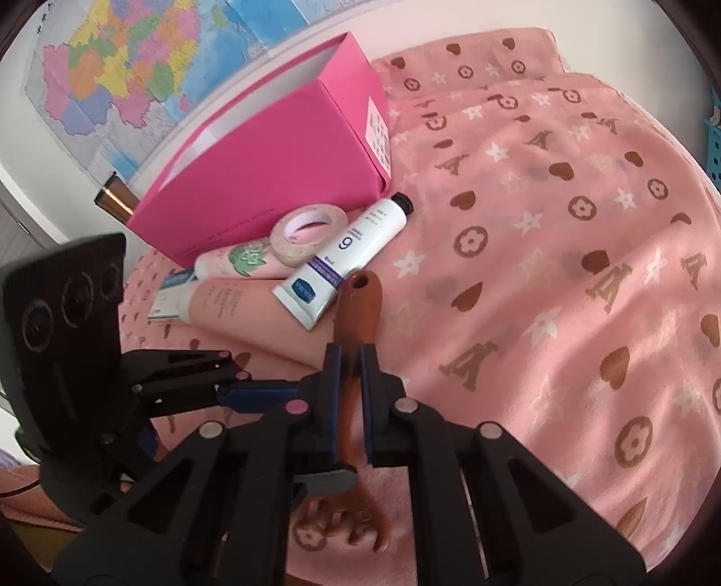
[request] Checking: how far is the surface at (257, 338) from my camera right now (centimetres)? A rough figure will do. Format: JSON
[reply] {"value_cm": 17}
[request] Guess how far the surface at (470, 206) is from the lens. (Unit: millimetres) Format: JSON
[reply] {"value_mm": 160}
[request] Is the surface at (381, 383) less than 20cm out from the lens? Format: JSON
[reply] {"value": true}
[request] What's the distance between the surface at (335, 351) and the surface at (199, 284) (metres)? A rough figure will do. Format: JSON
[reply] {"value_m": 0.17}
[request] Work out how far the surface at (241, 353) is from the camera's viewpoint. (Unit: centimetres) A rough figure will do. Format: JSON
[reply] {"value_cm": 19}
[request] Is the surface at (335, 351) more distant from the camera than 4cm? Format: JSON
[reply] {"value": true}
